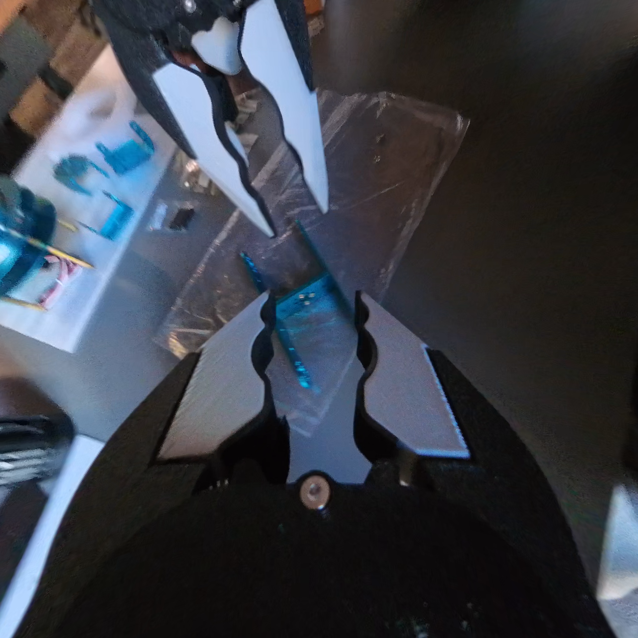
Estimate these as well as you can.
depth from camera for pixel (28, 556)
Answer: about 21.6 cm
depth from camera for pixel (9, 131)
Answer: about 112.2 cm
depth from camera for pixel (437, 425)
Answer: about 6.8 cm
depth from camera for pixel (538, 164)
Answer: about 20.6 cm
depth from camera for pixel (37, 358)
Answer: about 28.3 cm
depth from camera for pixel (110, 113)
Answer: about 38.6 cm
If you stretched a string from pixel (37, 358) straight to pixel (110, 113), how long would it be?
Answer: about 35.4 cm
Is the separation between pixel (42, 320) and the camera under 20 cm? (Y/N)
Answer: N
